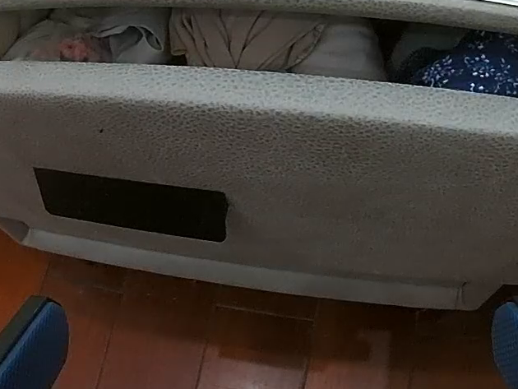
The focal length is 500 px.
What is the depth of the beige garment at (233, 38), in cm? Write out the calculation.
Physical span ≈ 7.2 cm
Edges: (169, 34), (316, 45)
Apparent span = √((316 − 169)² + (45 − 34)²) = 147 px
Depth = focal length × physical span ÷ apparent span = 500 × 7.2 ÷ 147 = 24.5 cm
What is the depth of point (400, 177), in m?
0.175
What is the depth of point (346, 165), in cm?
17.3
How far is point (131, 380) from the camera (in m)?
0.520
